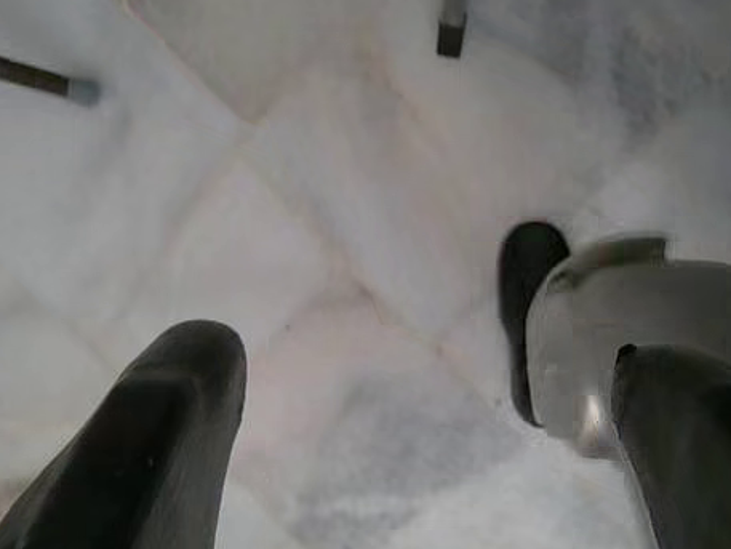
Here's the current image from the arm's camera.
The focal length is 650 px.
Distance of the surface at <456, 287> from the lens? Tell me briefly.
Looks like 24.8in.
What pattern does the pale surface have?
Marble-like veins and grey patches
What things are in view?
A pale marbled surface, two dark gripper fingers, a grey rounded object with a black part beside it, and two thin leg-like pieces at the top.
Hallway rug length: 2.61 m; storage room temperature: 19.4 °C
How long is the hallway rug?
The hallway rug is 2.61 m long.
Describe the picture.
A view past two dark gripper fingers shows a pale marbled surface, with a grey and black object at the right and the ends of two thin leg-like pieces near the top.
